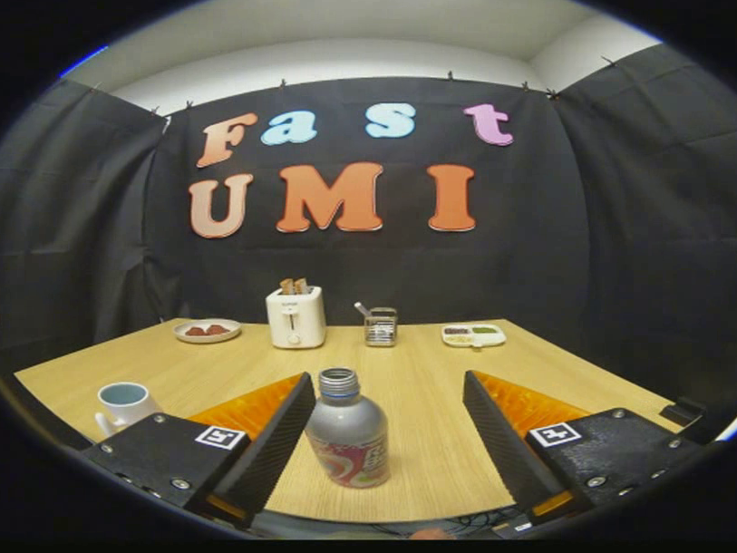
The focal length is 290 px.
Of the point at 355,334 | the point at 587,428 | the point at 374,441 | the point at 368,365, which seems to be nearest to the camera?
the point at 587,428

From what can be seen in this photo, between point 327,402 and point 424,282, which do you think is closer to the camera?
point 327,402

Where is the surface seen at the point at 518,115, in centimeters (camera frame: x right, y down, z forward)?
(60.4, -75.1, 89.4)

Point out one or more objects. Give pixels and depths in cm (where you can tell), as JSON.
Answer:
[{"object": "small plate", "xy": [207, 329], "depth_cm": 81.5}, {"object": "small silver bottle", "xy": [346, 431], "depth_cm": 20.8}, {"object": "wire holder", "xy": [380, 325]}, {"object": "white cup", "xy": [124, 405]}, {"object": "wooden table", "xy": [418, 390], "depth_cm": 48.9}, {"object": "white dish", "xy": [472, 335], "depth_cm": 74.6}]

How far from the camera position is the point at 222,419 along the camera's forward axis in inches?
3.64

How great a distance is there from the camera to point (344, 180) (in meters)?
0.978

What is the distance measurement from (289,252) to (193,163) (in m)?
0.684

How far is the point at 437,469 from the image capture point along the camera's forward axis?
0.260 meters

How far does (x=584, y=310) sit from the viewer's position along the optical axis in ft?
2.991

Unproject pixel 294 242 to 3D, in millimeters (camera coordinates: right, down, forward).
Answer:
(-266, -138, 1015)

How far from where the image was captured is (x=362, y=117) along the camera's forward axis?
0.953m

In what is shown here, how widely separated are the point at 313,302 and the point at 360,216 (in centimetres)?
41.9

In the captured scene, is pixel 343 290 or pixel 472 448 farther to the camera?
pixel 343 290

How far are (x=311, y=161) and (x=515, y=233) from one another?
79.7 centimetres

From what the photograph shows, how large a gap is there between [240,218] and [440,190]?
2.460 ft

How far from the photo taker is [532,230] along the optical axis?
0.921 metres

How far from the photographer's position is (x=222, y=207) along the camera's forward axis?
103.4cm

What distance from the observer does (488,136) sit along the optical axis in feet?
2.997
